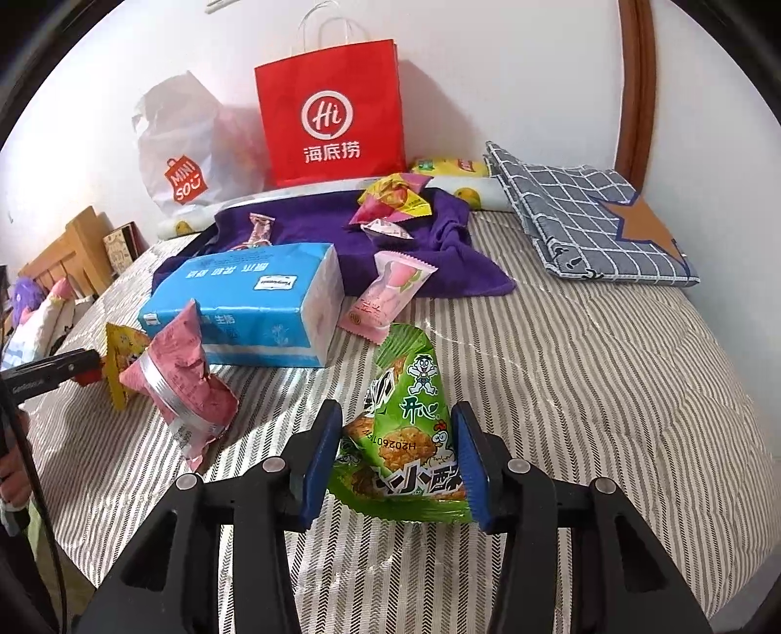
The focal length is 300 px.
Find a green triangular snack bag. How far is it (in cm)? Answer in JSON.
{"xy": [404, 434], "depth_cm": 10.4}
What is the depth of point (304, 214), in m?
0.40
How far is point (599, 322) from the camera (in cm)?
22.0
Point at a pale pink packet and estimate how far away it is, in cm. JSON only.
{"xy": [386, 298], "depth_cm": 21.2}
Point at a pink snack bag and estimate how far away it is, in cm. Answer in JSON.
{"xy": [181, 386], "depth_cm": 13.0}
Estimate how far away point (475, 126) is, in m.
0.45
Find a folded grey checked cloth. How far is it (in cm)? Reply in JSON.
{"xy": [585, 215], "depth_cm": 32.6}
